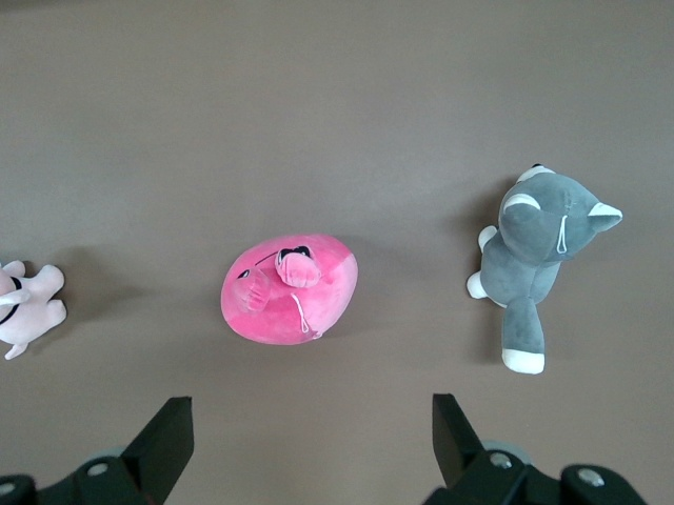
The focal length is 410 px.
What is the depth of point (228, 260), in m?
0.631
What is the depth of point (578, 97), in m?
0.614
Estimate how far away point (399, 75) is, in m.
0.613
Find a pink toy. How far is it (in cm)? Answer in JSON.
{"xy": [290, 288], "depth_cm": 46.9}
